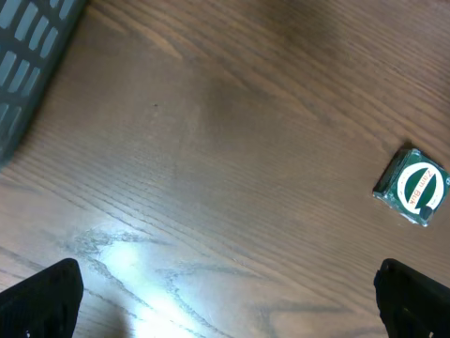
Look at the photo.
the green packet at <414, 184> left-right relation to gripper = Right.
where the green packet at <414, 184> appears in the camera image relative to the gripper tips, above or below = Above.
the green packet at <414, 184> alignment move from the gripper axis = 20 cm to the right, 9 cm down.
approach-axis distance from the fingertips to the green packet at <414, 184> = 22 cm.
